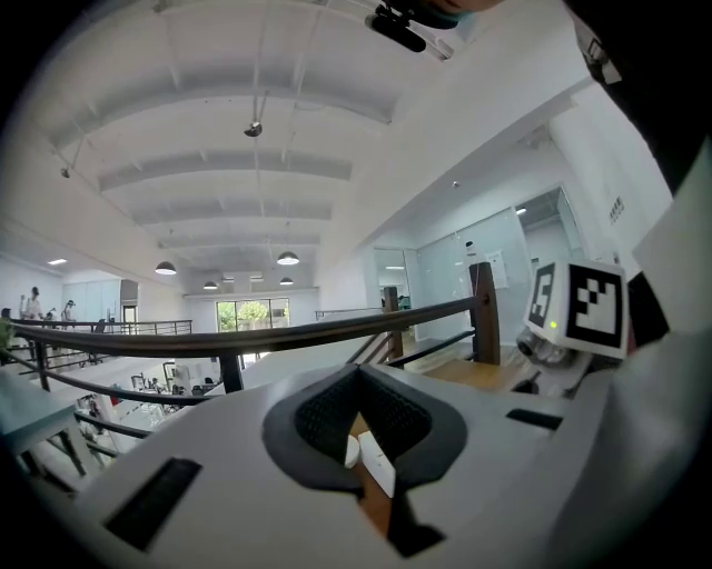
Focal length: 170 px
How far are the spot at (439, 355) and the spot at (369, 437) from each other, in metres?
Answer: 3.01 meters
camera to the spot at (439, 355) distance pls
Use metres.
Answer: 2.70 meters
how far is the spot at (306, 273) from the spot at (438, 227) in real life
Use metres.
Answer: 4.61 meters
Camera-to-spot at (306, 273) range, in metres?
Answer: 6.05 meters
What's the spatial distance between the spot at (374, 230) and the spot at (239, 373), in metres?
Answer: 2.39 meters
